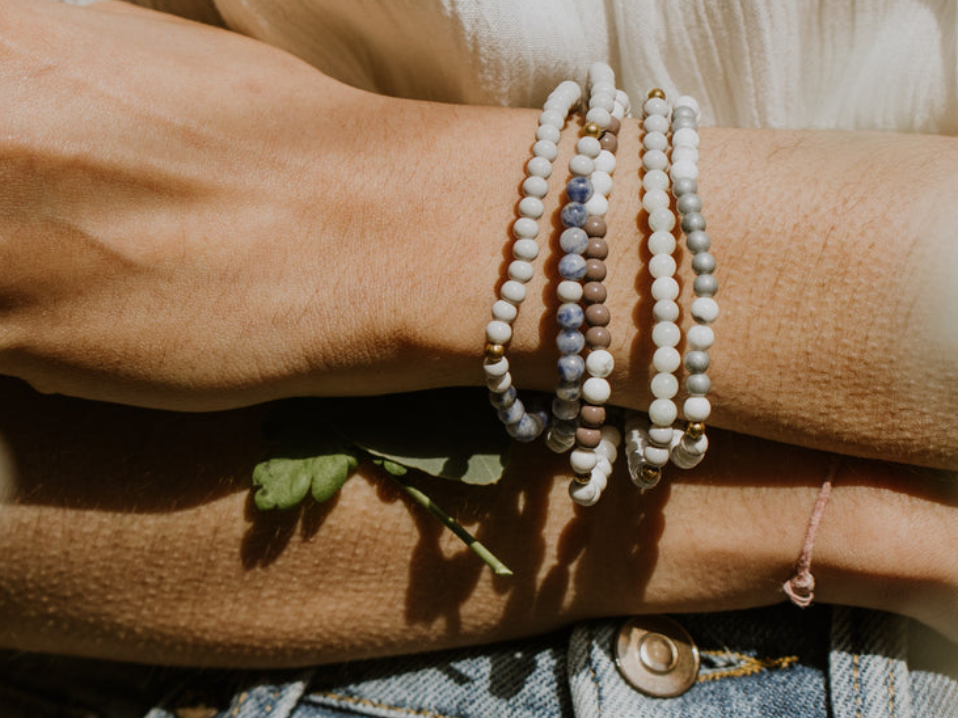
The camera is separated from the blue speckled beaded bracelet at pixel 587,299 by 0.252 m.
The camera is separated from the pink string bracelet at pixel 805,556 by 0.258 m.
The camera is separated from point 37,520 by 0.292 m.
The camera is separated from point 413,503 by 0.279 m.
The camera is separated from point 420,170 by 0.269 m.
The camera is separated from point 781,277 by 0.252 m.
